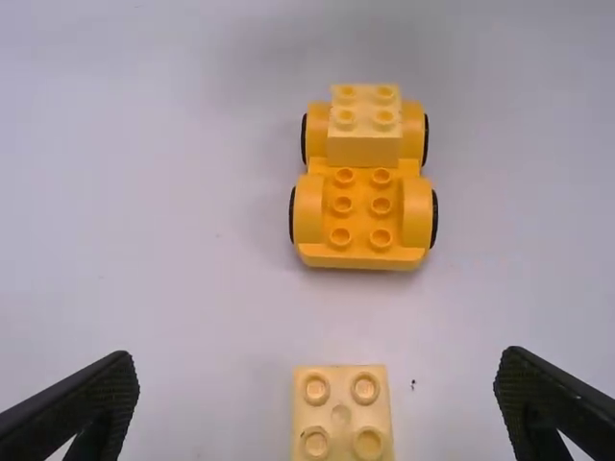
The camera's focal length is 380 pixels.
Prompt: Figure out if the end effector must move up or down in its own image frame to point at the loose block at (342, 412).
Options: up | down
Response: down

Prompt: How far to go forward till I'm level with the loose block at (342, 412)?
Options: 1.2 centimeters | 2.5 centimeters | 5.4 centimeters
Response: 1.2 centimeters

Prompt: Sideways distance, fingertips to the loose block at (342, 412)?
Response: Right: 0.8 centimeters

